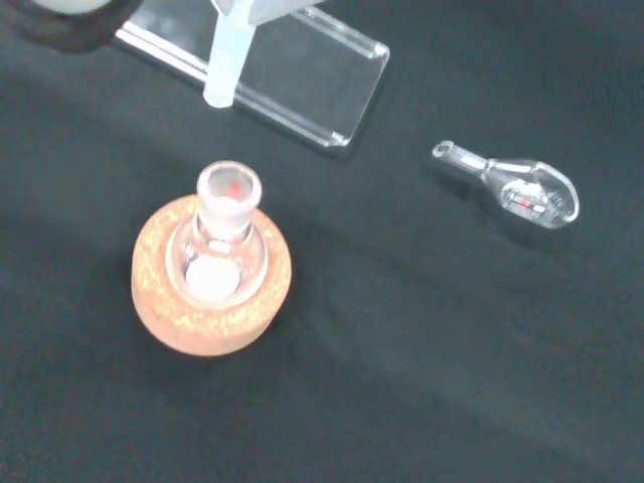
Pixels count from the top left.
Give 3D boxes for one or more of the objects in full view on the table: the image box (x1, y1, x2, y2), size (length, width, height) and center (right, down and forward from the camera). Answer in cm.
- clear glass pear-shaped flask: [166, 161, 268, 309], [4.7, 4.2, 8.7], [-5.0, 0.6, 29.7] cm
- clear glass pear-shaped flask: [433, 141, 580, 229], [10.5, 3.2, 2.2], [12.7, -4.0, 41.9] cm

